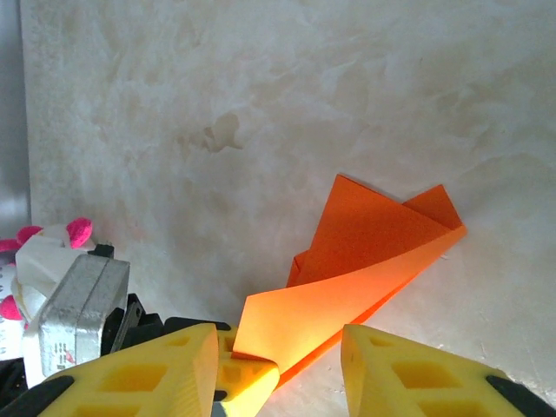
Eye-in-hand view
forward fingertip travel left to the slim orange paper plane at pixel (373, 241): 8 cm.
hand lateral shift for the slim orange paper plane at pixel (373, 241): Right: 5 cm.
